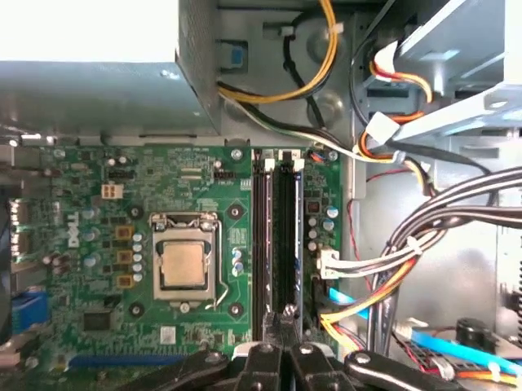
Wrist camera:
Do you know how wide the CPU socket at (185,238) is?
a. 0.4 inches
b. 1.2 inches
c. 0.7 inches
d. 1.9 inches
d. 1.9 inches

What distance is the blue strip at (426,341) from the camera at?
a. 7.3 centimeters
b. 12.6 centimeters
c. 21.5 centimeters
c. 21.5 centimeters

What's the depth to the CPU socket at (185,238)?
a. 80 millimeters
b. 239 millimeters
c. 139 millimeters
b. 239 millimeters

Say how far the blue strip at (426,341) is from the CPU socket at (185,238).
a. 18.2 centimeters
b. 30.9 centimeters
a. 18.2 centimeters

